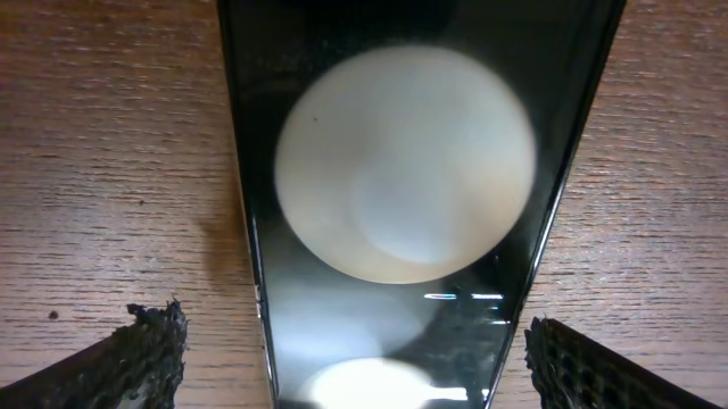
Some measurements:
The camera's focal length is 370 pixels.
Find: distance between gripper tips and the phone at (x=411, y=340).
19 mm
